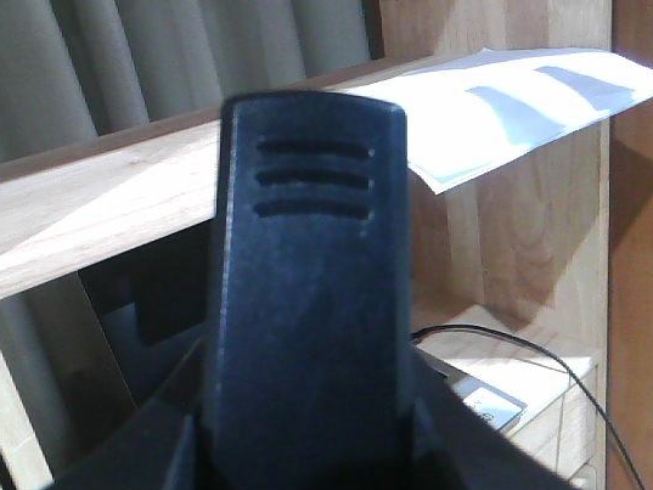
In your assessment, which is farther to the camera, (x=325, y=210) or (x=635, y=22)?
(x=635, y=22)

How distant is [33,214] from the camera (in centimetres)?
36.3

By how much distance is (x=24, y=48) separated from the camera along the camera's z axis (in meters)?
0.62

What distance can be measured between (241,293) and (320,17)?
80.9 centimetres

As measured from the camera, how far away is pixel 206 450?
91mm

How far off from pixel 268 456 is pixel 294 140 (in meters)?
0.05

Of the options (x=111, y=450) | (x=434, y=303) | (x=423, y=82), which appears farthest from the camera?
(x=434, y=303)

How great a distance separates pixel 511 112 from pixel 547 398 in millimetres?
333

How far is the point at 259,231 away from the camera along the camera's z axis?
9.2cm

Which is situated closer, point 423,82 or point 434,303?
point 423,82

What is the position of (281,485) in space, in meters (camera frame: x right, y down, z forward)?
(-0.007, 0.035, 0.090)

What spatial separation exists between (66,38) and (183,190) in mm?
408

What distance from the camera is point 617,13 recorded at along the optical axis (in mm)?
569

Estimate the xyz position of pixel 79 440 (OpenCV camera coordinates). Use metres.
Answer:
(-0.287, 0.228, 0.701)

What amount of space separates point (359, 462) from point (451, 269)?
2.515 feet

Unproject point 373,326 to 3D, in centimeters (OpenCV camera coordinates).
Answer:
(0.7, 1.2, 9.3)

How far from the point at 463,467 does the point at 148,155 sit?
437mm

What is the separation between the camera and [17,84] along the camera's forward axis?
2.057ft

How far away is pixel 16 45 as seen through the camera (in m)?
0.61

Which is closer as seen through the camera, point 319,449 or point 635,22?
point 319,449

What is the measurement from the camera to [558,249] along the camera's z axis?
2.264ft

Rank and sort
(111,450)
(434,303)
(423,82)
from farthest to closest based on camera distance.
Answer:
(434,303)
(423,82)
(111,450)

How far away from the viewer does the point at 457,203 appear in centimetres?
78.5
